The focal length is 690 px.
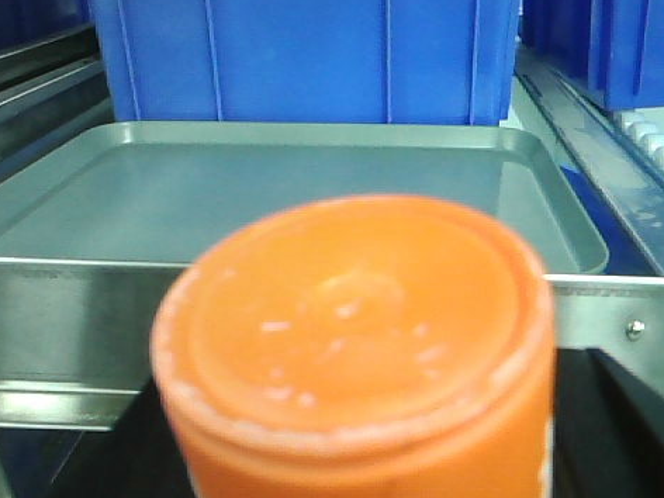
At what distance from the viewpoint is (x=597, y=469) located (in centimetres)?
10.5

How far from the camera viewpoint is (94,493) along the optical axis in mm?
86

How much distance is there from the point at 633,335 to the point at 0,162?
1.546ft

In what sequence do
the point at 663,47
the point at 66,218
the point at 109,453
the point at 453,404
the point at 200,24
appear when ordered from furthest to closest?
the point at 663,47 > the point at 200,24 > the point at 66,218 > the point at 109,453 > the point at 453,404

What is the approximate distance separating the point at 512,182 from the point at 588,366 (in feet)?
1.274

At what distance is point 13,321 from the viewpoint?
13.68 inches

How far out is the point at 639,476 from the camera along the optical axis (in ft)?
0.307

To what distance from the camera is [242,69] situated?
56.2 centimetres

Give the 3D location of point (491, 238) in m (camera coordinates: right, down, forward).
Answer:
(0.021, -0.001, 0.090)

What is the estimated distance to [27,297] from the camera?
1.122 feet

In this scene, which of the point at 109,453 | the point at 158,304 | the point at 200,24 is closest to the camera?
the point at 109,453

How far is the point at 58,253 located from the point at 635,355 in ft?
1.005

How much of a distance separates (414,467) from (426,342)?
1.4 centimetres

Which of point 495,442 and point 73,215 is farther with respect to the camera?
point 73,215

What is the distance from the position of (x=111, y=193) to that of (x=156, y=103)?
0.421 ft

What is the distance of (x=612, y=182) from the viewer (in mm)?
434

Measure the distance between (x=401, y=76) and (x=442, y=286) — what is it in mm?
490

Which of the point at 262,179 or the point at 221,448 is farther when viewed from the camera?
the point at 262,179

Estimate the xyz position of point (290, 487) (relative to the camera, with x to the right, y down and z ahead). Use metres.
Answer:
(-0.004, 0.023, 0.070)

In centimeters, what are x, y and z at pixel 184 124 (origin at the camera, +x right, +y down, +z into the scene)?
(-11.9, -10.1, 56.8)

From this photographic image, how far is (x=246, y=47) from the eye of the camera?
0.553 metres

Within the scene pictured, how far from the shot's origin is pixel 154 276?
32.7 centimetres

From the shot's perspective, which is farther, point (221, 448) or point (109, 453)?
point (109, 453)
